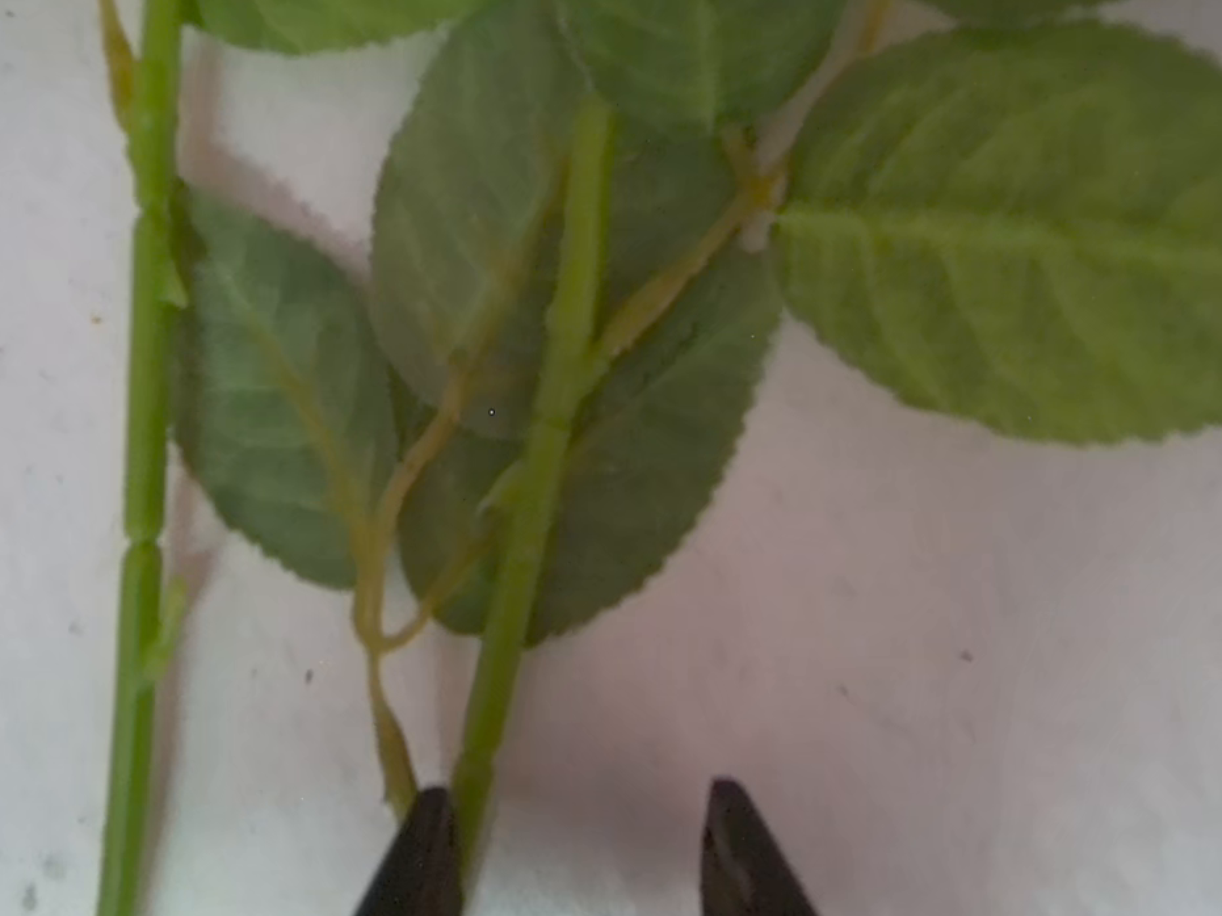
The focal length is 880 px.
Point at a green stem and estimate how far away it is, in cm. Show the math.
Pixel: (592, 139)
Edge pixels: (468, 867), (610, 108)
Size in pixels = sqrt((610 - 468)**2 + (867 - 108)**2) = 772 px
Real size ~ 8.5 cm
Distance = focal length * real size / size in pixels = 880 * 8.5 / 772 = 9.7 cm
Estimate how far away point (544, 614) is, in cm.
10.4
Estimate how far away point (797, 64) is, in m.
0.088
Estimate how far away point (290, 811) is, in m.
0.110
